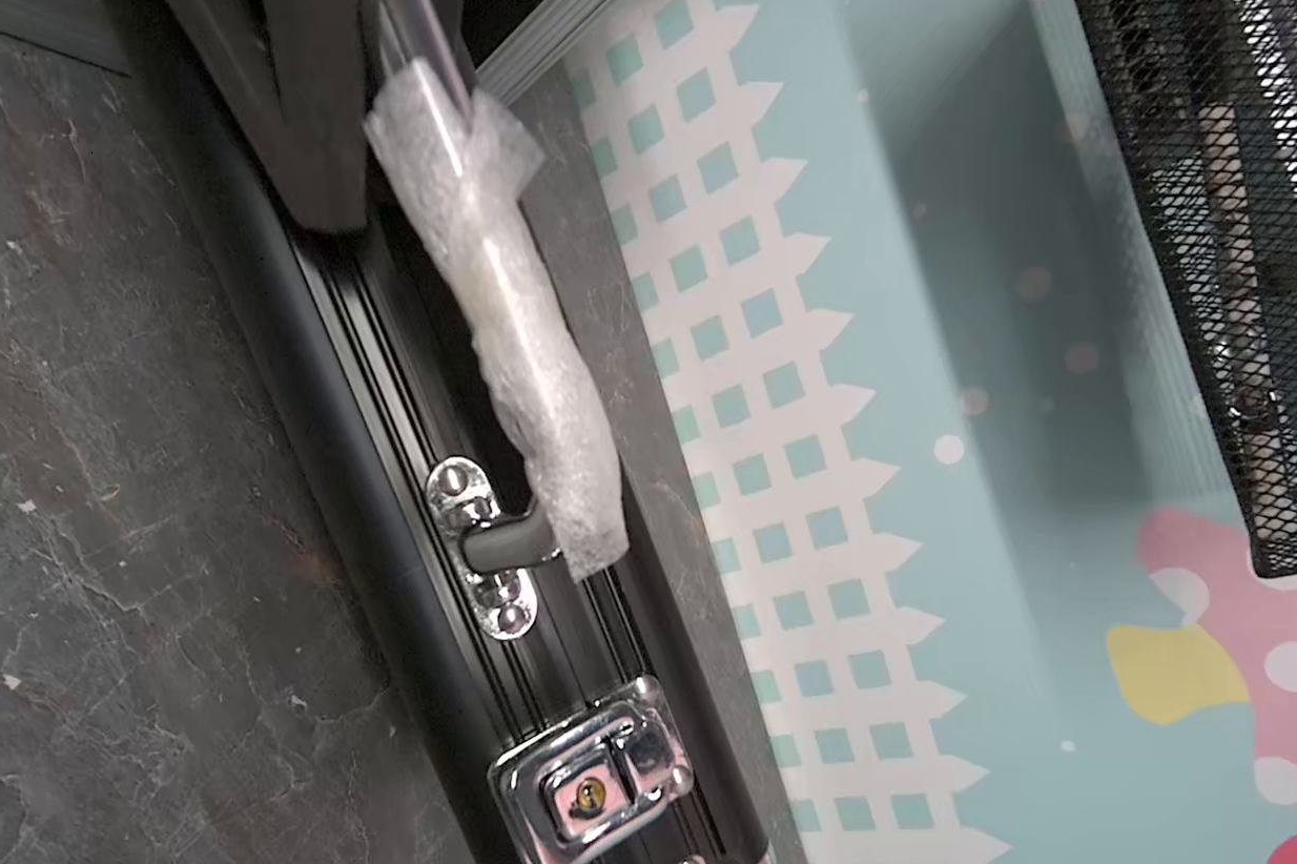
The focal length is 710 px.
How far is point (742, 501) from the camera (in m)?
0.654
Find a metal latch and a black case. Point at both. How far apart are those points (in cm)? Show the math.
Metal latch: at (598, 774), depth: about 14.4 cm
Black case: at (353, 327), depth: about 14.3 cm
Gap across the image: about 9.8 cm
Depth gap = 14.4 - 14.3 = 0.1 cm
Straight-line distance = sqrt(gap across the image^2 + depth gap^2) = sqrt(9.8^2 + 0.1^2) = 9.8 cm
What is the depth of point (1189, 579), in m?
0.491
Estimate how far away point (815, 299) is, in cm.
58.6
